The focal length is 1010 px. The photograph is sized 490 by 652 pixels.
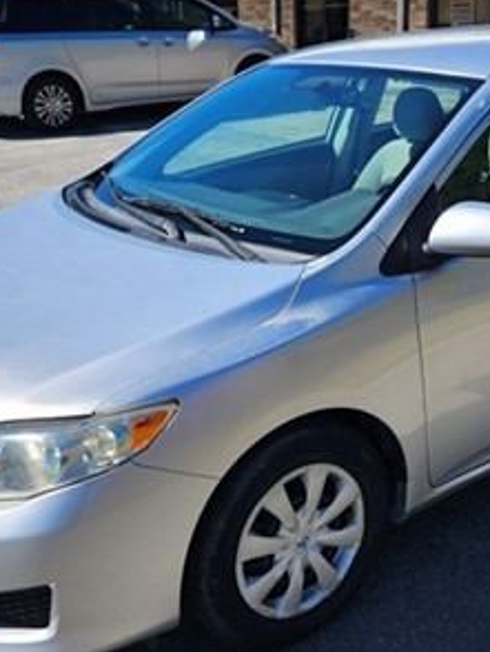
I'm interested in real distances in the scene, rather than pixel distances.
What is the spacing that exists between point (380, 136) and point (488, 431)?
3.39 feet

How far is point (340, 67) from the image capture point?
3667 millimetres

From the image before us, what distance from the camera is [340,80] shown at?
3.64m

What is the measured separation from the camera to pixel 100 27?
12.4 meters

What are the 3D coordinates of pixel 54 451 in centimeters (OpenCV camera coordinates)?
(-44, 29, 237)

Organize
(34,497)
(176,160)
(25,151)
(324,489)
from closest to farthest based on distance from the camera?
(34,497) < (324,489) < (176,160) < (25,151)

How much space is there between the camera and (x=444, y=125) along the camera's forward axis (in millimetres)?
3031

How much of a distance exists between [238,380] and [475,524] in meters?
1.30

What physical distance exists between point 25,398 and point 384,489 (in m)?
1.09

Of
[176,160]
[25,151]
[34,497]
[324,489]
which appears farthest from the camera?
[25,151]

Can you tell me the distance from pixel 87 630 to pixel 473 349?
4.41ft

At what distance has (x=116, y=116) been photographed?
46.0ft

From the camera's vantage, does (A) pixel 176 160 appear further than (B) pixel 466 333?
Yes

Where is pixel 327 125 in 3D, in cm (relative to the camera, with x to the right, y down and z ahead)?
(30, -73, 365)

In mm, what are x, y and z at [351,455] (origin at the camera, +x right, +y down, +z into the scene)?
(297, 361, 2783)

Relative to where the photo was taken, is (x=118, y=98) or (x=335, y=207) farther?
(x=118, y=98)

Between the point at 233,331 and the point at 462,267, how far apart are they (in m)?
0.77

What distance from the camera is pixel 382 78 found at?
11.4 ft

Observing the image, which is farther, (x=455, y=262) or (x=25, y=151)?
(x=25, y=151)

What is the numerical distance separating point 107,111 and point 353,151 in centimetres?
1079

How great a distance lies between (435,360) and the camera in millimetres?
2868

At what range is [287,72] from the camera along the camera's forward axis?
12.8ft

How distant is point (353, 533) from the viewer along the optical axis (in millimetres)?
2860
